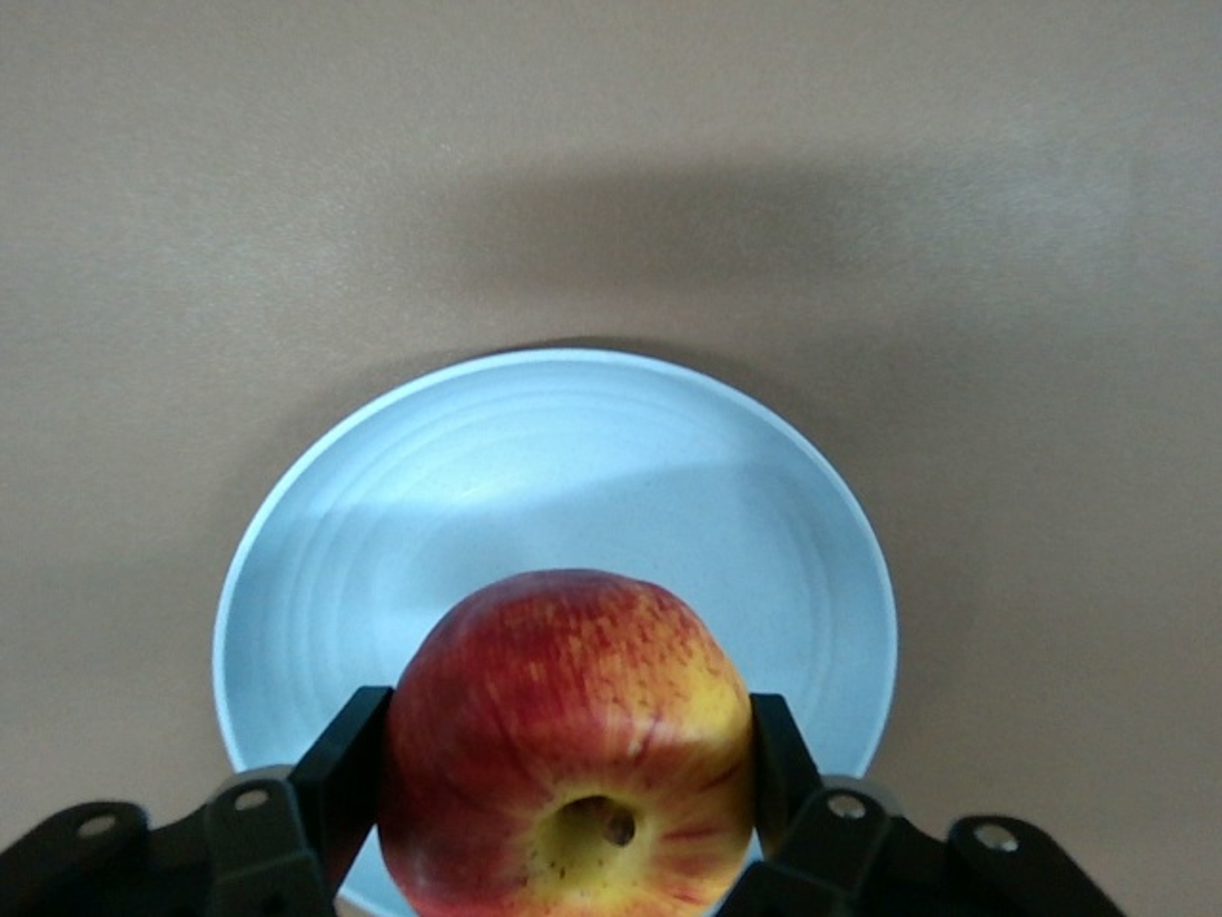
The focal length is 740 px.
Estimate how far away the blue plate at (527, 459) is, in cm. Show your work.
Physical size ≈ 18.6 cm
Edge pixels: (236, 558), (883, 564)
Size in pixels = √((883 − 236)² + (564 − 558)²) = 647 px
Distance = focal length × physical size / size in pixels = 740 × 18.6 / 647 = 21.3 cm
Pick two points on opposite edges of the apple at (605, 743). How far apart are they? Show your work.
Physical size ≈ 6.4 cm
Edge pixels: (384, 743), (751, 743)
Size in pixels = 751 − 384 = 367 px
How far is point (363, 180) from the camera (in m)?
0.203
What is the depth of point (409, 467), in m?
0.217
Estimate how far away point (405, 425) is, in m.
0.208
